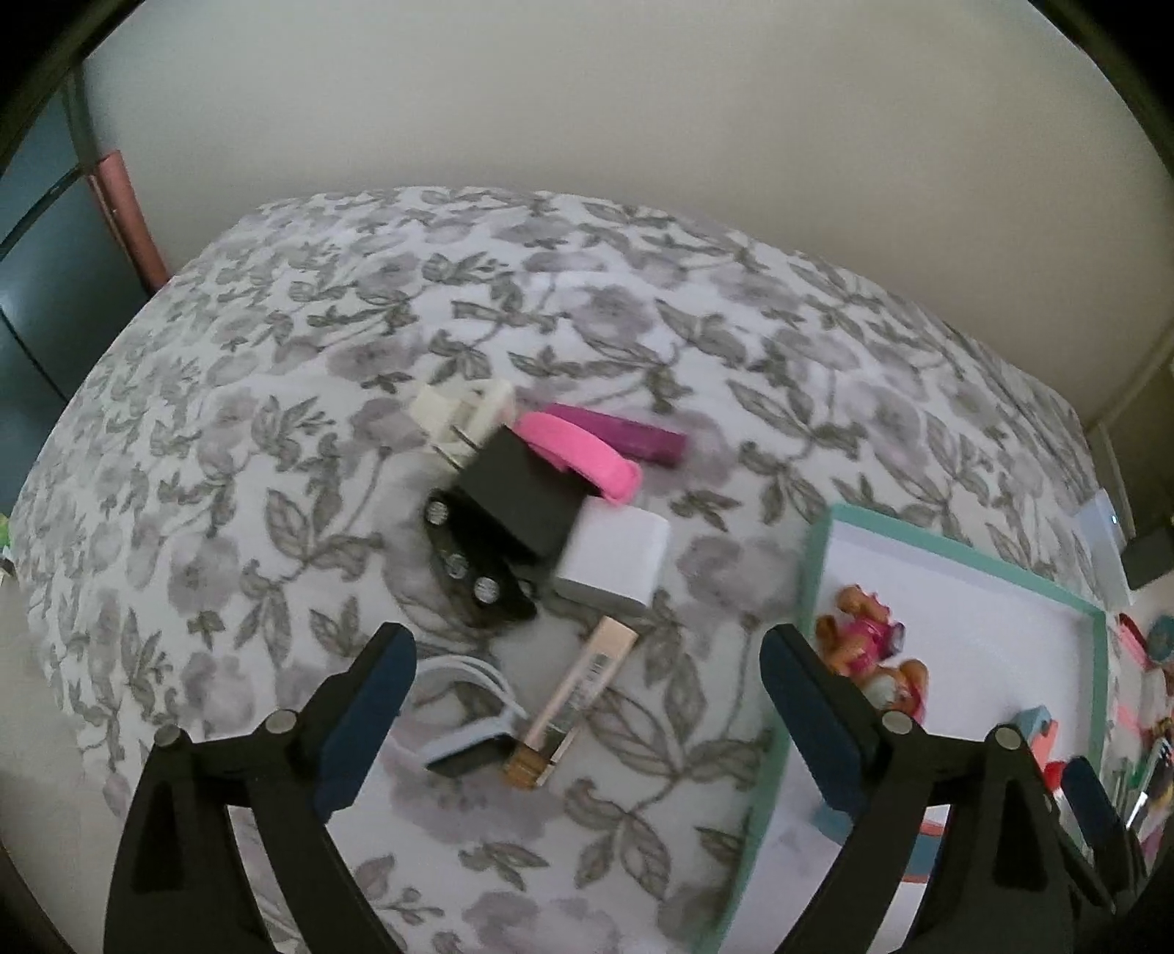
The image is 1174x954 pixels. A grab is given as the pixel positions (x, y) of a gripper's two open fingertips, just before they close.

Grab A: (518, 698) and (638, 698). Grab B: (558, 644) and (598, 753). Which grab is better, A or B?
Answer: B

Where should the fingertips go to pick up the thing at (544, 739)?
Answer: [[420, 744], [622, 712]]

